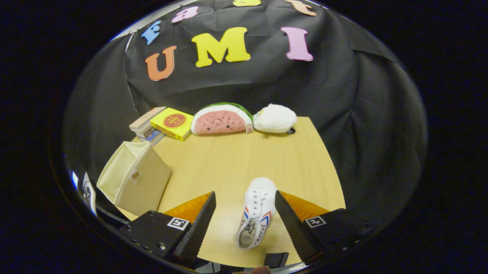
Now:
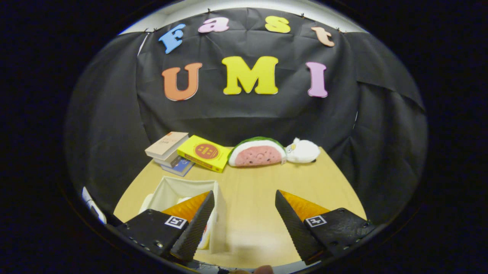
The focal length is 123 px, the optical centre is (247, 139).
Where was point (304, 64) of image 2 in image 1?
[280, 29]
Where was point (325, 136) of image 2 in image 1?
[316, 107]
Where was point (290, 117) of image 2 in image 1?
[268, 82]
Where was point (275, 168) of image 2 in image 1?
[238, 137]
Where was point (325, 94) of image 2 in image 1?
[309, 58]
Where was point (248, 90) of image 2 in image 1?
[218, 60]
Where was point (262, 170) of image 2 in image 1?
[222, 139]
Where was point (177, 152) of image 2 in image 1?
[150, 124]
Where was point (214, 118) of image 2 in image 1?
[189, 91]
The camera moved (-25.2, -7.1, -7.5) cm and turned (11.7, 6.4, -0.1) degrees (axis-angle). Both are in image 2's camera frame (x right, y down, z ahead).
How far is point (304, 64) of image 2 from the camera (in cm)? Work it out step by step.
Same point in image 1: (280, 29)
Lens distortion: too large to triangulate
Depth by eye ≈ 62.9 cm
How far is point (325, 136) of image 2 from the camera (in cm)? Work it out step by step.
Same point in image 1: (316, 107)
Lens distortion: too large to triangulate
Depth by eye ≈ 85.4 cm
